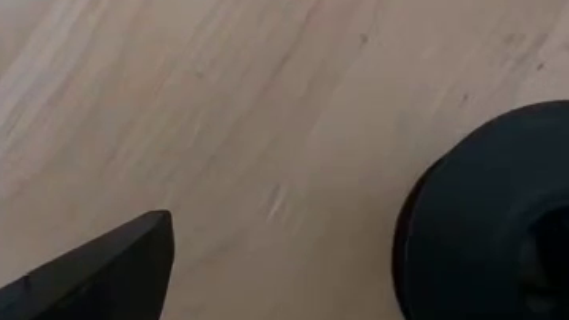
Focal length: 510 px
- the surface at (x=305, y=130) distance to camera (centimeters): 13.8
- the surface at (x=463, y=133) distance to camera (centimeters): 13.3
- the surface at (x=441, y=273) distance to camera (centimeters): 10.4
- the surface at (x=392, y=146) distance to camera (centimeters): 13.5
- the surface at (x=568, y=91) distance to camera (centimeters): 13.1
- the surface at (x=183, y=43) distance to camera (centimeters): 14.6
